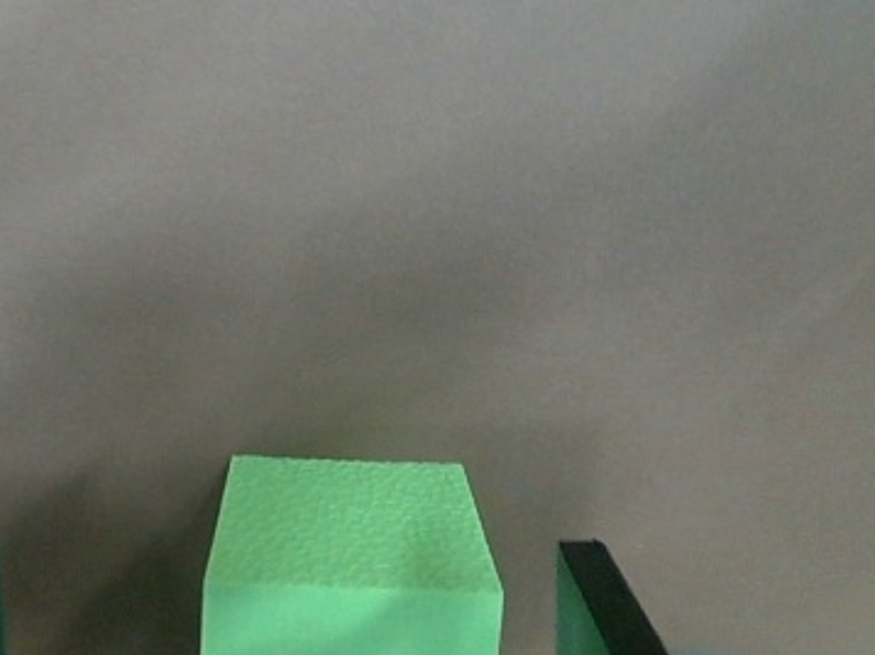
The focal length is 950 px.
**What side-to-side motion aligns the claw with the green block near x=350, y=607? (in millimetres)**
Estimate: 12 millimetres right.

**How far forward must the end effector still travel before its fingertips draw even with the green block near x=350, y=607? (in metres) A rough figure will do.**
Looks like 0.01 metres.

